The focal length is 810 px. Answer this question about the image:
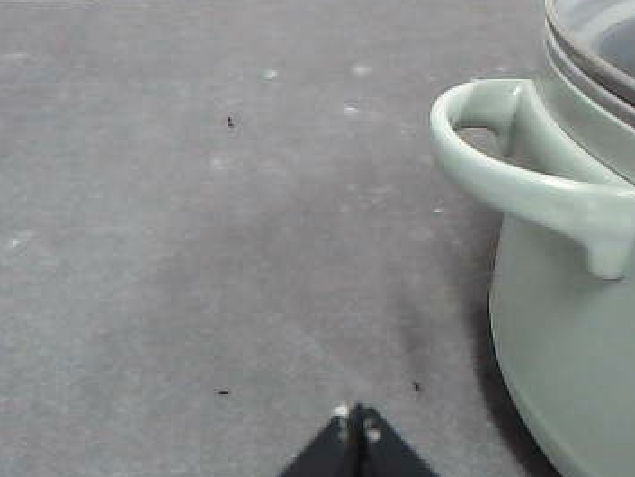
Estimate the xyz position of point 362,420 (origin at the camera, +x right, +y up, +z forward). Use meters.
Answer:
(0.007, -0.027, 0.121)

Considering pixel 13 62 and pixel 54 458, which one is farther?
pixel 13 62

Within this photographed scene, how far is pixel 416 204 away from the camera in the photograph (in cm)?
42.6

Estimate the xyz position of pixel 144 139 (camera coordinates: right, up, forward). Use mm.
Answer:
(-102, 59, 495)

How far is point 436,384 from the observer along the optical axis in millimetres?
312

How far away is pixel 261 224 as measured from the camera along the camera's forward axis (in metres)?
0.412

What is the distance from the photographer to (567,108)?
21.4 cm

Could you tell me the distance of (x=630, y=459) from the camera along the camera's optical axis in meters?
0.215

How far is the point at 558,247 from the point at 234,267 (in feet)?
0.627

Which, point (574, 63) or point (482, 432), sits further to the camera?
point (482, 432)

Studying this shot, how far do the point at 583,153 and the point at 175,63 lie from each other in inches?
17.30

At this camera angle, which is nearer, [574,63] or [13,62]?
[574,63]

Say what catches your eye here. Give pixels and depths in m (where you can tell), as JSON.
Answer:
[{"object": "dark grey desk", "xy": [58, 236], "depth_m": 0.406}, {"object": "handle", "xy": [533, 170]}]

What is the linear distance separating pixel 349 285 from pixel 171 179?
13.9 cm

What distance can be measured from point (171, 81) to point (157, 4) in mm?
174

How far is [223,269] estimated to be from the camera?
0.381m

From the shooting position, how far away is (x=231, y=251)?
1.287ft

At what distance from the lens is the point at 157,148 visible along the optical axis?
1.591 ft
